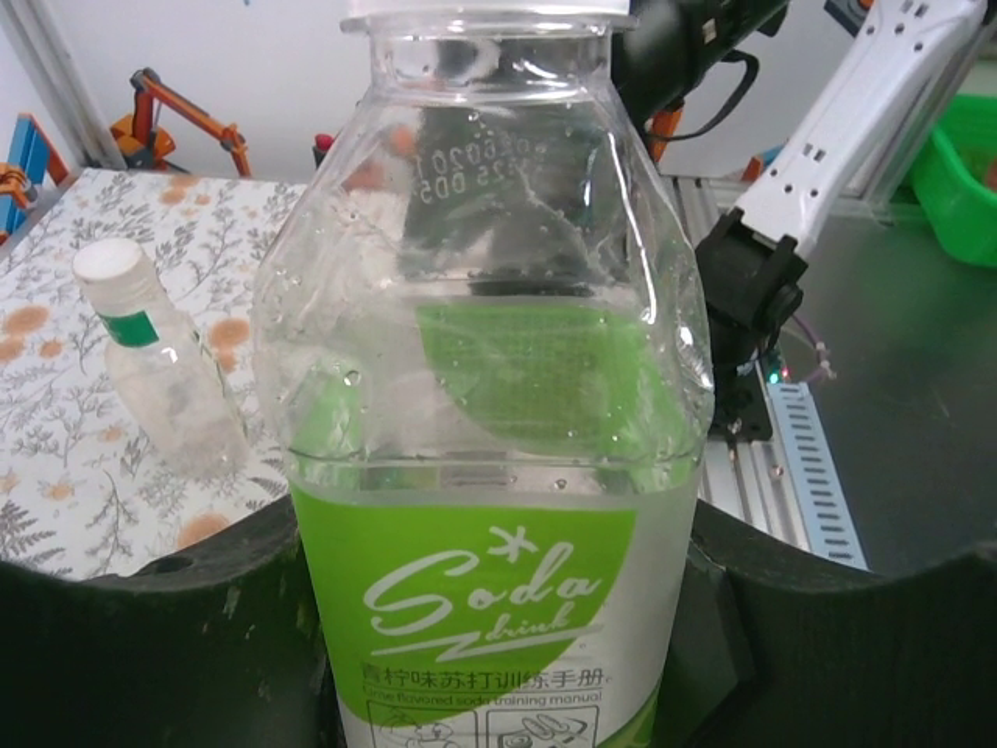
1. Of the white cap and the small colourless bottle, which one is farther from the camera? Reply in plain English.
That's the small colourless bottle.
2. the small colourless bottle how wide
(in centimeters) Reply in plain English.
About 6.0 centimetres, judging by the image.
